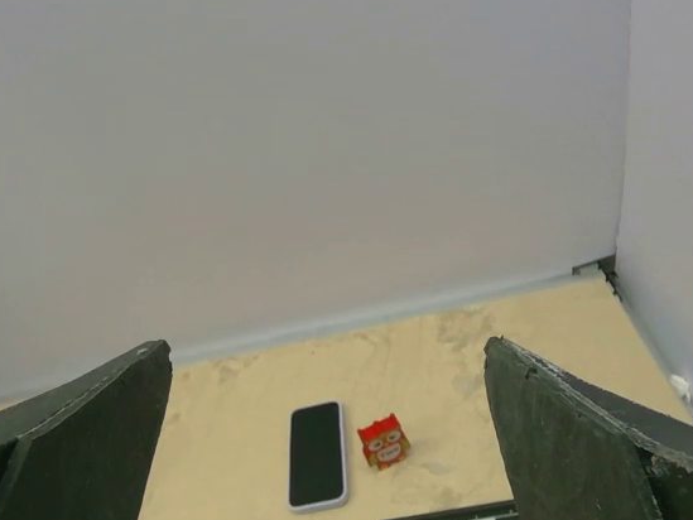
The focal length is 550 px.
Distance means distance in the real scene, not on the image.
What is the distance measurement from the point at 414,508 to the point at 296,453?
167 mm

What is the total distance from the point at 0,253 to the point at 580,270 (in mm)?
864

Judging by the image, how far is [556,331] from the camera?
2.456ft

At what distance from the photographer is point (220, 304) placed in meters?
0.858

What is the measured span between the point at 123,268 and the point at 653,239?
28.37 inches

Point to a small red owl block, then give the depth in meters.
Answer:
(385, 442), 0.627 meters

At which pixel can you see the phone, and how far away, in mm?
[316,453], 681 mm

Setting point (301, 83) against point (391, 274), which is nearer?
point (301, 83)

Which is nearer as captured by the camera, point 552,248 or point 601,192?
point 601,192

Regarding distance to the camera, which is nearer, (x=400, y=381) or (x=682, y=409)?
(x=682, y=409)

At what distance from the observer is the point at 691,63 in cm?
52.6

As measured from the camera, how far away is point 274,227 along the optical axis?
30.50 inches

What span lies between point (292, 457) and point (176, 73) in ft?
1.602

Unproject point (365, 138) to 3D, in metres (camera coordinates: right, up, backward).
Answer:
(0.023, 0.153, -0.698)

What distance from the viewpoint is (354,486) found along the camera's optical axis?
643 millimetres

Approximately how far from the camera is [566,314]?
0.769 metres

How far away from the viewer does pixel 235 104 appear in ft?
2.183

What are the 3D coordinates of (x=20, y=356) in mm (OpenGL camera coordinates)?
(-563, -167, -915)

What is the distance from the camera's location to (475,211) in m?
0.773
